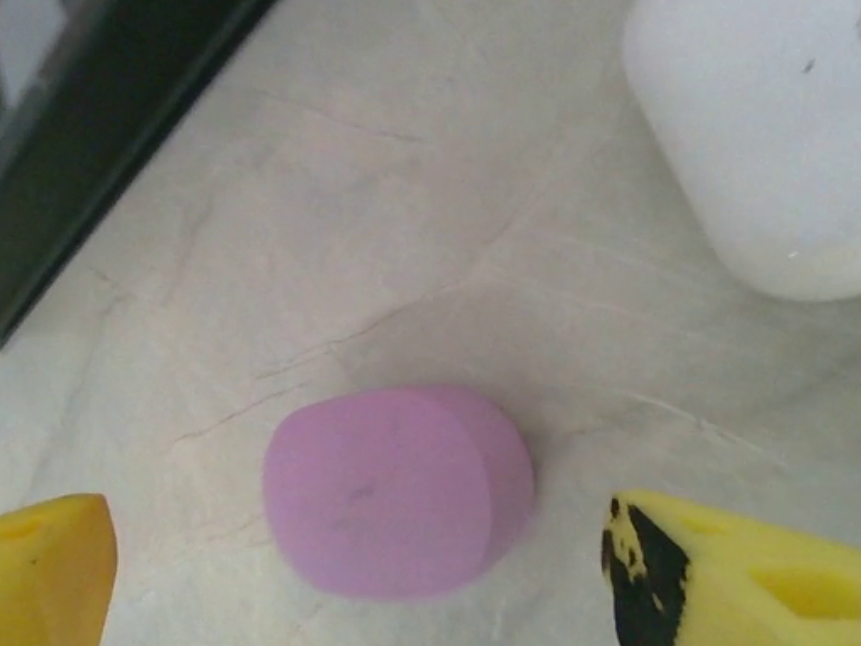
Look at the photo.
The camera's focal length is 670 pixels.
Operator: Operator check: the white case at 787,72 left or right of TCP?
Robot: right
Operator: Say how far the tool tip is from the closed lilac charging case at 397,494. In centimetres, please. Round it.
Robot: approx. 3 centimetres
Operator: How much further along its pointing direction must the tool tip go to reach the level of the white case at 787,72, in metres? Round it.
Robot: approx. 0.03 metres
